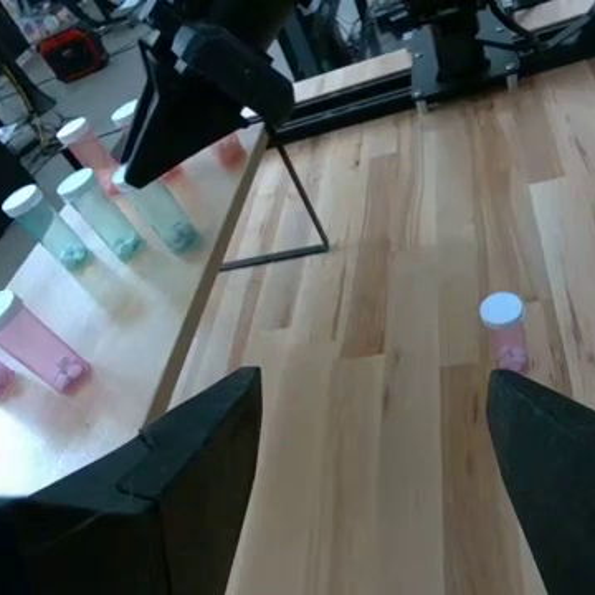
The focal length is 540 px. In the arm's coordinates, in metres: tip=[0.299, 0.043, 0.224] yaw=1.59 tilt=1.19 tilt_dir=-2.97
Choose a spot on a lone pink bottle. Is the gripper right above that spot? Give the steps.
Lone pink bottle: pixel (504, 328)
Spot straight below the gripper: below the image
Offset right in the image ≈ 0.033 m
Offset up in the image ≈ 0.168 m
Image right, in the arm's axes = (cos(yaw), sin(yaw)) = (cos(1.59), sin(1.59)) = (-0.019, 1.000)
Image up, in the arm's axes = (-sin(yaw), cos(yaw)) = (-1.000, -0.019)
Move = offset right · image right + offset up · image up = 0.033 · (-0.019, 1.000) + 0.168 · (-1.000, -0.019) = (-0.169, 0.030) m
Target = tip + move = (0.299, 0.043) + (-0.169, 0.030) = (0.130, 0.073) m
Distance to move = √((-0.169)² + 0.030²) = 0.172 m
Lined up (within 0.02 m)? 0.172 ≥ 0.02, so no
